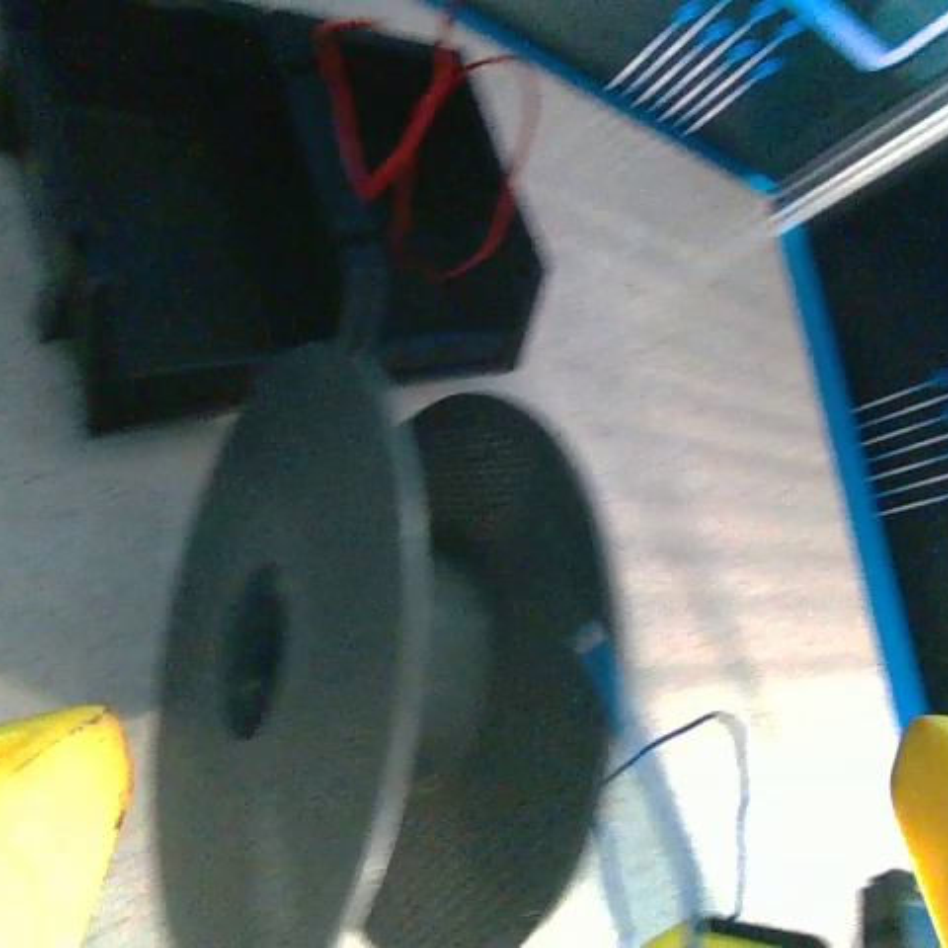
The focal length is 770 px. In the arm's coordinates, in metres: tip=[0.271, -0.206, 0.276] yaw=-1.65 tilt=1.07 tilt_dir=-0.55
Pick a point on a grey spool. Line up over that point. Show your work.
Grey spool: at (382, 765)
Spot straight below the gripper: (56, 790)
Error right in the image: about 0.028 m
Error up in the image: about 0.003 m
Image right, in the arm's axes = (cos(yaw), sin(yaw)) = (cos(-1.65), sin(-1.65)) = (-0.079, -0.997)
Image up, in the arm's axes = (-sin(yaw), cos(yaw)) = (0.997, -0.079)
Move = error right * image right + error up * image up = 0.028 * (-0.079, -0.997) + 0.003 * (0.997, -0.079) = (0.001, -0.028) m
New position = tip + move = (0.271, -0.206) + (0.001, -0.028) = (0.272, -0.234) m
Length of the move = sqrt(0.001^2 + (-0.028)^2) = 0.028 m
Lined up before the move (within 0.02 m)? 0.028 >= 0.02, so no
